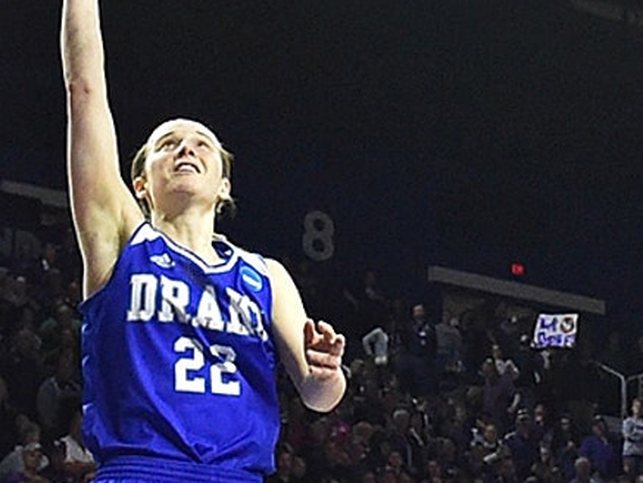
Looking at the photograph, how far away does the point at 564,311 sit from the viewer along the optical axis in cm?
2676

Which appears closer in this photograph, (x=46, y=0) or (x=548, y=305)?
(x=46, y=0)

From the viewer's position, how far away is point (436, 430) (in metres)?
19.3

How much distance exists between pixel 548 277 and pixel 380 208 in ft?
8.22

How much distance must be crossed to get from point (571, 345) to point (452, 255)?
3574 mm

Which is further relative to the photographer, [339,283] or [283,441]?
[339,283]

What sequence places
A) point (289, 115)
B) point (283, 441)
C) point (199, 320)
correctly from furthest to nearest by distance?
point (289, 115), point (283, 441), point (199, 320)

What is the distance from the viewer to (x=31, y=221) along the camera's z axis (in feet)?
72.4

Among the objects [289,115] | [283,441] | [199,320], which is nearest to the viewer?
[199,320]

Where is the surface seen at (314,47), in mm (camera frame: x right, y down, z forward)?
(-77, -2035, 23352)

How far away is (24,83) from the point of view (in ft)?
75.8

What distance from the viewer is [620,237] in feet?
90.5

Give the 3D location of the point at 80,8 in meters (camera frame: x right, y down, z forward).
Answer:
(-0.53, -0.52, 4.93)

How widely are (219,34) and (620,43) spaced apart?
4343 mm

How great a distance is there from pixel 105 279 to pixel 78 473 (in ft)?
33.7

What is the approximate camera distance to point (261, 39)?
2280cm

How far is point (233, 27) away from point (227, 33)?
0.46 ft

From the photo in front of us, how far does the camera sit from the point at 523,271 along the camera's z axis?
2662 cm

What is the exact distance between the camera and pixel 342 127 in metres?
25.2

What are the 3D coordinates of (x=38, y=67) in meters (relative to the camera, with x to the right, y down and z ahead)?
(-2.92, -1.80, 23.10)

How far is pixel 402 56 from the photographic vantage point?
23686 mm

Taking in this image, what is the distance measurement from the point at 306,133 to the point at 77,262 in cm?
545

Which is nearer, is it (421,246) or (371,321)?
(371,321)
